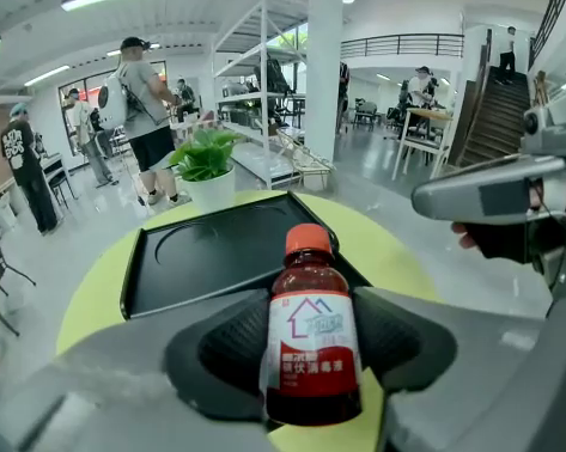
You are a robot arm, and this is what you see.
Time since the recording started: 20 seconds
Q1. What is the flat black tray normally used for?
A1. Holding or carrying things

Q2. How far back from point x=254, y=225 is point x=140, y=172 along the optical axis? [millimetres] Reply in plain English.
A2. About 1252mm.

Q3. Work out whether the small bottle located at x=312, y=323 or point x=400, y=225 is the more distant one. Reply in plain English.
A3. Point x=400, y=225, by depth.

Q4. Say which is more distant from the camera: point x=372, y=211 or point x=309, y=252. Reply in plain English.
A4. The farther one is point x=372, y=211.

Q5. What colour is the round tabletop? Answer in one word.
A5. Yellow

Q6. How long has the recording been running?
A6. 20 seconds

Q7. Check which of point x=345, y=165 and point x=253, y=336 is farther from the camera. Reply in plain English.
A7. That's point x=345, y=165.

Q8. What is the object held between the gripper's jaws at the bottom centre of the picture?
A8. It is a small bottle with a label on it.

